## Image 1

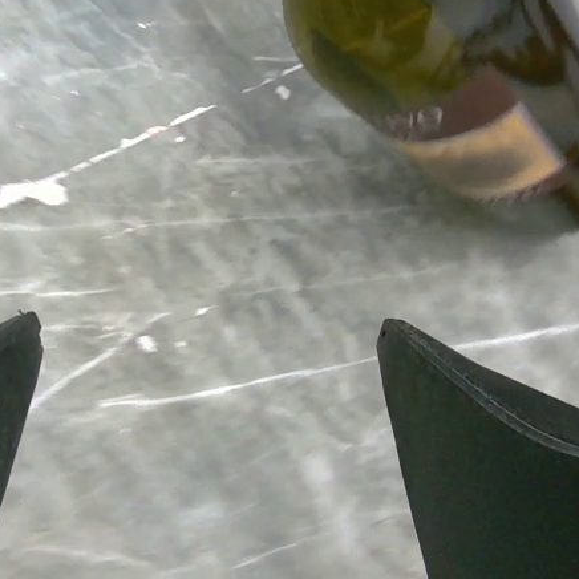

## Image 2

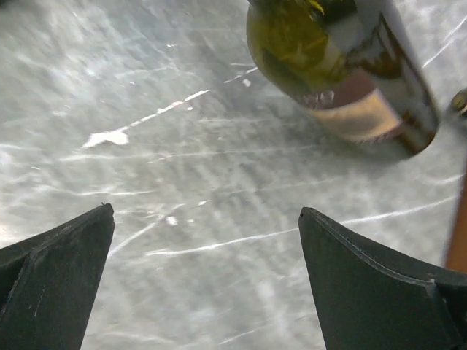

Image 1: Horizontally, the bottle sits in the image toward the right.
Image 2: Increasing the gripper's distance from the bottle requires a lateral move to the left.
